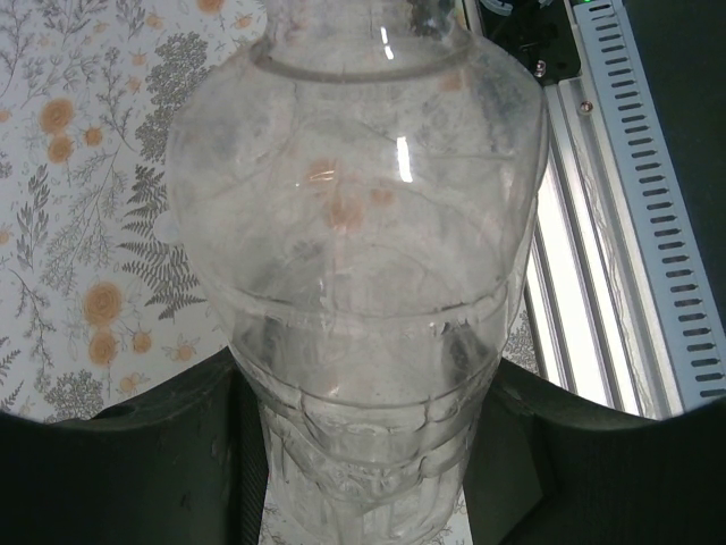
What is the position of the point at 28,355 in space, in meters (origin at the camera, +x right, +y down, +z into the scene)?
(-0.309, 0.077, 0.412)

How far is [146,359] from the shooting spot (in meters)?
0.39

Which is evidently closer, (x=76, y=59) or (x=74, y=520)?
(x=74, y=520)

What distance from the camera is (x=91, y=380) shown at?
1.300ft

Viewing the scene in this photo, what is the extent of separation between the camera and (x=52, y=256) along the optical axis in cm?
42.9

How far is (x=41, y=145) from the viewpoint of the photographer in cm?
45.8

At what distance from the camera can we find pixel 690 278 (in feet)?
1.09

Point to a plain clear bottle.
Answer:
[352,227]

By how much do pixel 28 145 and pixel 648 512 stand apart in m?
0.58

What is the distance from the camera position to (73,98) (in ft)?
1.52

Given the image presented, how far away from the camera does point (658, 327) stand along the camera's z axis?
33.0cm

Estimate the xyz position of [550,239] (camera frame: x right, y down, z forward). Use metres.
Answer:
(0.154, -0.028, 0.356)

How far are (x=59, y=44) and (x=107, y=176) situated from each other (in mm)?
179

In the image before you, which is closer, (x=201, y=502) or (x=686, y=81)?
(x=201, y=502)

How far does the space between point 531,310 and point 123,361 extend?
1.159 ft

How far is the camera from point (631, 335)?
1.089 ft

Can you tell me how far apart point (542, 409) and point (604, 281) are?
1.027ft

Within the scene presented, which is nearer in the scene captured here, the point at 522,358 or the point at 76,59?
the point at 522,358
